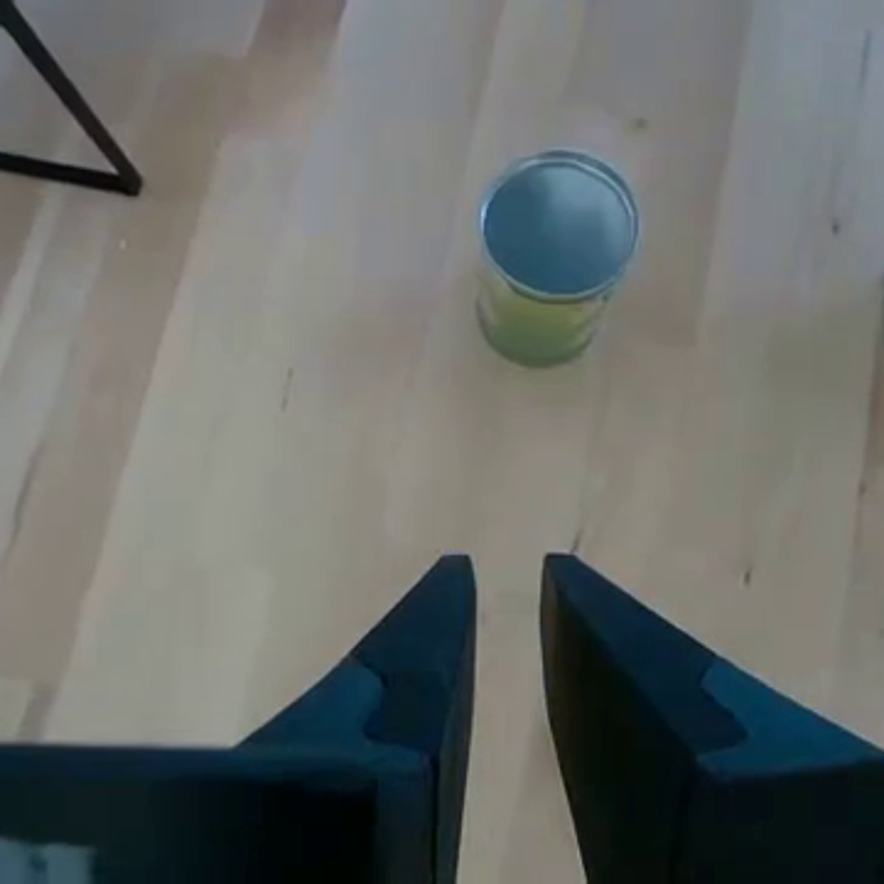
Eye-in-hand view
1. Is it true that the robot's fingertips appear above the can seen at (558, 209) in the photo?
No.
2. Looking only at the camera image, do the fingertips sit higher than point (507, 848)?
Yes.
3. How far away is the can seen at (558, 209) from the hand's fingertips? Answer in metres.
0.264 metres.
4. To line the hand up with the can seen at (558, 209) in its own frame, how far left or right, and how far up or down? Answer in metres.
Right: 0.045 metres and up: 0.036 metres.
